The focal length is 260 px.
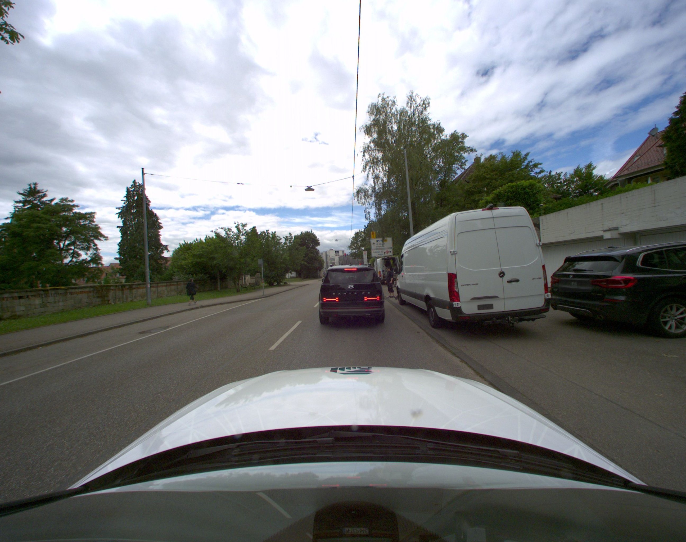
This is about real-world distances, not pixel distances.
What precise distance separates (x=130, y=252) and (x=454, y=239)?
183 ft

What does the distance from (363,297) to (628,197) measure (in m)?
9.53

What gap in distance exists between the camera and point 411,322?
24.2 ft

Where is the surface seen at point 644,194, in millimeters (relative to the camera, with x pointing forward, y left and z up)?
(7968, -9225, 2296)

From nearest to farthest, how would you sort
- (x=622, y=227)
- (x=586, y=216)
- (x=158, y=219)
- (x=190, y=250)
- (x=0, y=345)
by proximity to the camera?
(x=0, y=345), (x=622, y=227), (x=586, y=216), (x=190, y=250), (x=158, y=219)

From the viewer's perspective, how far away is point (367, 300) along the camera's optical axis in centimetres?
695

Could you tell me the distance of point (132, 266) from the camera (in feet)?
146

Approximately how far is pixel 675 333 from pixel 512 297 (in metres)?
2.58

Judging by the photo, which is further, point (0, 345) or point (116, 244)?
point (116, 244)

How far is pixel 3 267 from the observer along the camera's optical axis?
3591cm

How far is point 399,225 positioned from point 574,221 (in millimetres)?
11808

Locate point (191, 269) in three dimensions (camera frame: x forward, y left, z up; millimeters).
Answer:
(28506, 17334, 33)

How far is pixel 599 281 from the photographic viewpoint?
15.8ft

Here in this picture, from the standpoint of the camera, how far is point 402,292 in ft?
32.3

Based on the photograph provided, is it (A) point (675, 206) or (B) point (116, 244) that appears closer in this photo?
(A) point (675, 206)

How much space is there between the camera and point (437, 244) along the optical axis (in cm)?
578

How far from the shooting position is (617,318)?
4623mm

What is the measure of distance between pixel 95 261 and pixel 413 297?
183ft

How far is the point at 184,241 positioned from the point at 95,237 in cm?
2169

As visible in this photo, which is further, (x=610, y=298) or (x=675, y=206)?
(x=675, y=206)

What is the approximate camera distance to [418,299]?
24.9ft

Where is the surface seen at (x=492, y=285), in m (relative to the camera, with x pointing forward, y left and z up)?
(5.00, -2.82, -0.31)

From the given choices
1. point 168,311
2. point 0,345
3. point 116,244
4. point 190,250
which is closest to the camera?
point 0,345
